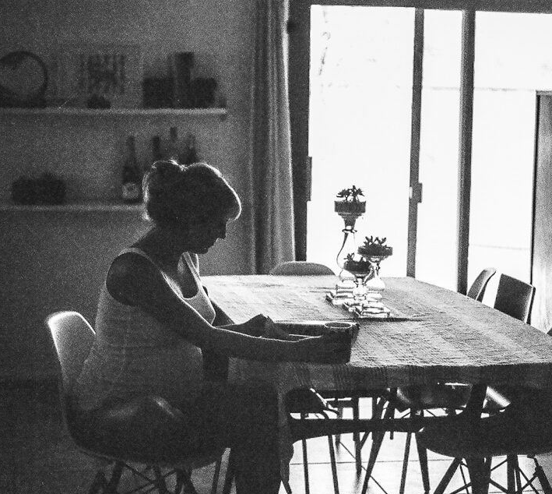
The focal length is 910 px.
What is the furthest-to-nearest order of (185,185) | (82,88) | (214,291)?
(82,88)
(214,291)
(185,185)

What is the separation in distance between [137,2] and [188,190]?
9.02 ft

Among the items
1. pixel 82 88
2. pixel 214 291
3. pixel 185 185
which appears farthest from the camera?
pixel 82 88

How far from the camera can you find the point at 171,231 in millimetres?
2550

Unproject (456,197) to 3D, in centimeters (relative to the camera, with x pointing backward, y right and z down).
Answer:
(-535, 106, -29)

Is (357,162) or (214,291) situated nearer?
(214,291)

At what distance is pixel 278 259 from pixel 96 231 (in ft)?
3.37

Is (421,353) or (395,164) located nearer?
(421,353)

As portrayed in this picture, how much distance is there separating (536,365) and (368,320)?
0.70 meters

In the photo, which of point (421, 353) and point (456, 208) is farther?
point (456, 208)

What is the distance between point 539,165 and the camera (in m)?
4.93

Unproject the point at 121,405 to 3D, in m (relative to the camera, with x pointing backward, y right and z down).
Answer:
(-2.46, -0.42, 0.43)

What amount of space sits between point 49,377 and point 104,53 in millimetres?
1816

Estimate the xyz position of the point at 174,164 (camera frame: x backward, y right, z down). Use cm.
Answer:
(-257, -29, -23)

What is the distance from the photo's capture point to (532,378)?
2.51 metres

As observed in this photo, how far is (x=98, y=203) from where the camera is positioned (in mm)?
4943

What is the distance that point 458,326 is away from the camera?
117 inches

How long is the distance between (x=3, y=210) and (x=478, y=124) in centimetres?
272

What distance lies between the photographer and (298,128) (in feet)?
17.0

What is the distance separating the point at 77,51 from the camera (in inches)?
195

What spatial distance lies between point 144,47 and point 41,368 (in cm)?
186

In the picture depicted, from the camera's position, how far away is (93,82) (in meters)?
4.95

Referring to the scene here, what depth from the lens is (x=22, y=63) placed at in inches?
192
